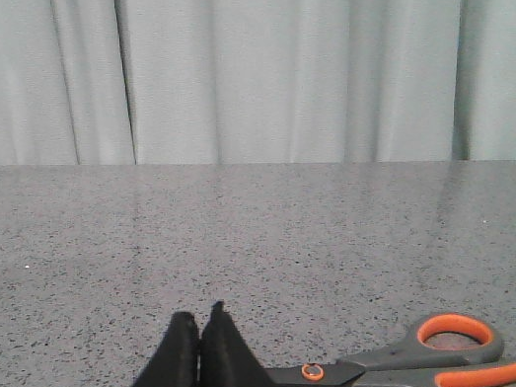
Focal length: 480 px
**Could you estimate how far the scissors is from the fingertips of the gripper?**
6.3 inches

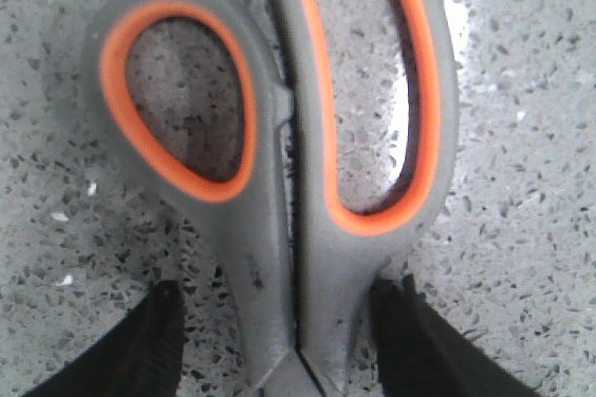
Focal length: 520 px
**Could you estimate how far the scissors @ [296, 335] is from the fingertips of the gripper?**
0.3 inches

